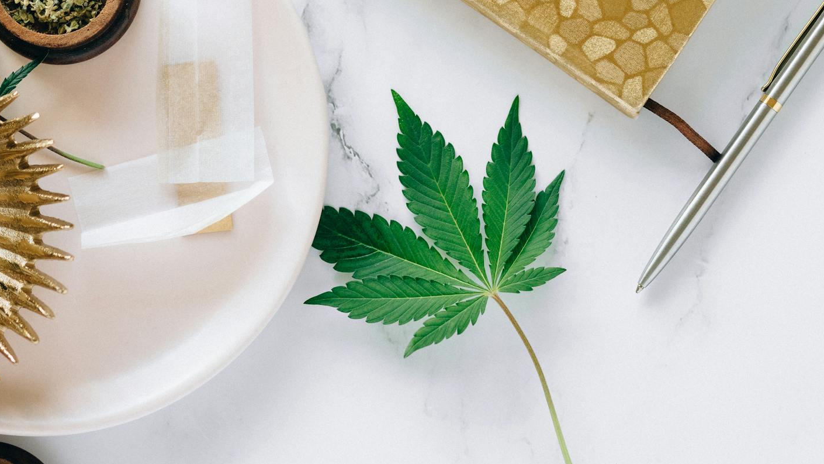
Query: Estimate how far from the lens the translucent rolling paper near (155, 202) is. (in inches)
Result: It's 12.3 in away.
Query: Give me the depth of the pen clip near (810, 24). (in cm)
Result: About 32.5 cm.
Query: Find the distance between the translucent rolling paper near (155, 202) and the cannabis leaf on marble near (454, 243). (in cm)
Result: Roughly 10.3 cm.
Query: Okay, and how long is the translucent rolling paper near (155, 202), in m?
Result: That's around 0.065 m.
